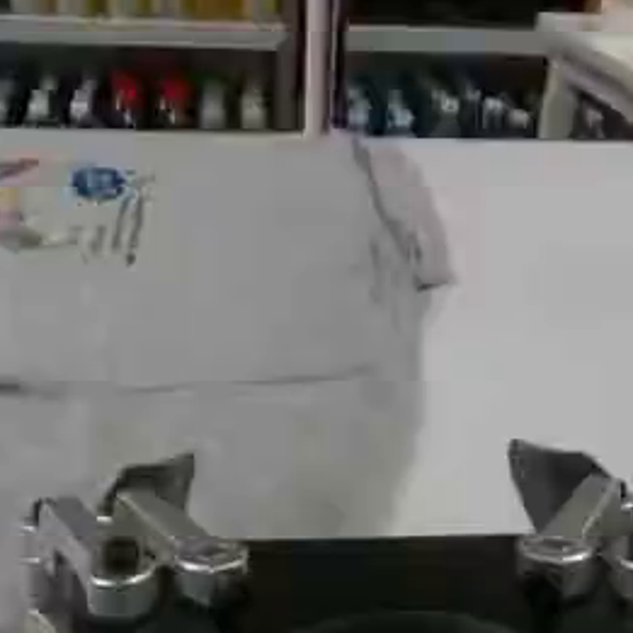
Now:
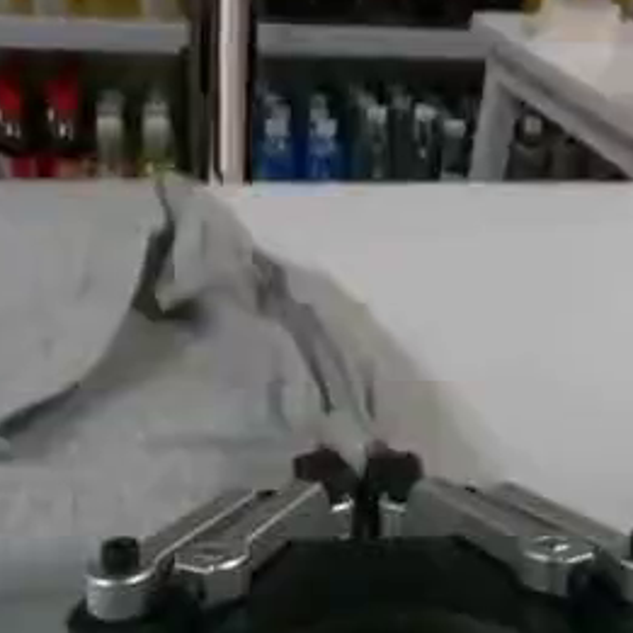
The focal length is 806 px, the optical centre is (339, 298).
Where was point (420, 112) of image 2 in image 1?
[489, 104]
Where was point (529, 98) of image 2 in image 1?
[588, 87]
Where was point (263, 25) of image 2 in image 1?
[350, 26]
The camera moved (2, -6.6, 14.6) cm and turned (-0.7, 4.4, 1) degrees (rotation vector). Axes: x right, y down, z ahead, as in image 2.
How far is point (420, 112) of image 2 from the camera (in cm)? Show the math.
In image 1: (489, 104)
Lens distortion: small
With the camera's turn undone = (489, 104) rotated by (0.7, -4.4, -1) degrees = (423, 94)
Parallax in y = 94 - 112 = -18 px
Pixels from centre = 94 - 298 = -204 px
Depth = (focal length × move down - pixels from centre × move ahead) / parallax = (806 × (-6.6) - (-204) × 14.6) / (-18) = (-5319.6 - (-2978.4)) / (-18) = -2341.2 / (-18) = 130.1 cm
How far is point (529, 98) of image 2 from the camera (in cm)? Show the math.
In image 1: (588, 87)
Lens distortion: small
With the camera's turn undone = (588, 87) rotated by (0.7, -4.4, -1) degrees = (519, 77)
Parallax in y = 77 - 98 = -21 px
Pixels from centre = 77 - 298 = -221 px
Depth = (focal length × move down - pixels from centre × move ahead) / parallax = (806 × (-6.6) - (-221) × 14.6) / (-21) = (-5319.6 - (-3226.6)) / (-21) = -2093 / (-21) = 99.7 cm
